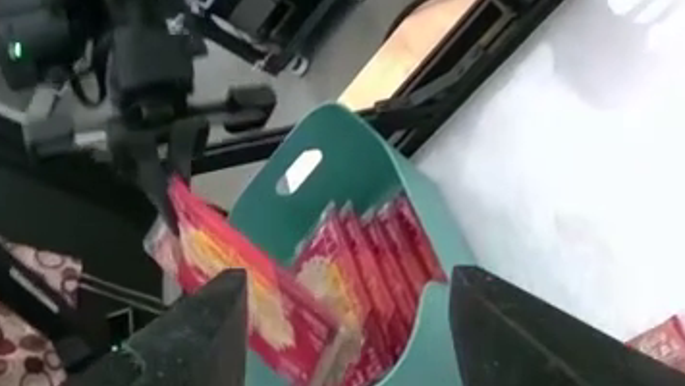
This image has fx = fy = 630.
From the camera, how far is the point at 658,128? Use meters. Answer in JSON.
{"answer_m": 0.424}
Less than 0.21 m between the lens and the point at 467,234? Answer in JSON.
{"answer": false}
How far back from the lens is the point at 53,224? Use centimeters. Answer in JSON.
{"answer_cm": 261.0}
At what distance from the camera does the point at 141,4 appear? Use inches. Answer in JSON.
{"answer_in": 16.9}
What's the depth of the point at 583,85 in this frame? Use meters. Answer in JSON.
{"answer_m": 0.486}
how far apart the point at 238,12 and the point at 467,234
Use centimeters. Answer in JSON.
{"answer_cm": 231.4}
